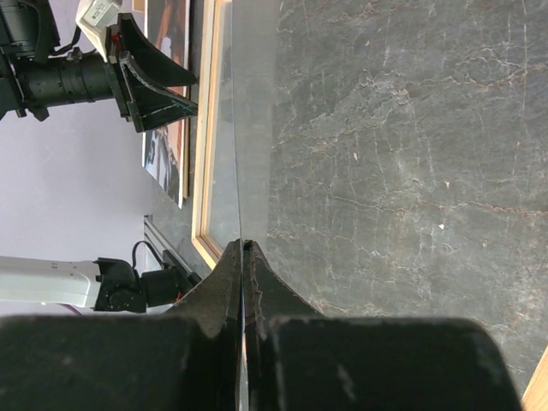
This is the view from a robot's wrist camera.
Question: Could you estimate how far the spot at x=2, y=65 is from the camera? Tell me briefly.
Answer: From where the picture was taken, the spot at x=2, y=65 is about 15.3 inches away.

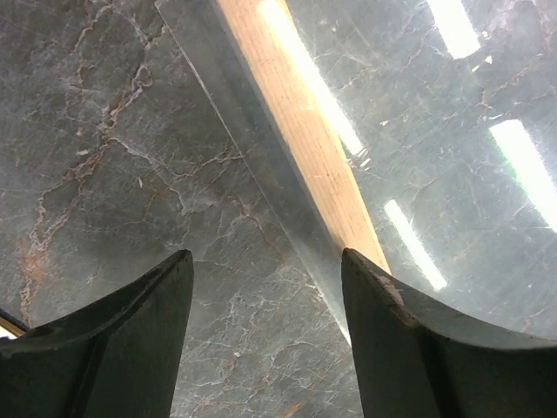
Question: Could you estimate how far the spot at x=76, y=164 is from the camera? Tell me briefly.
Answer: From where the picture was taken, the spot at x=76, y=164 is about 5.1 inches away.

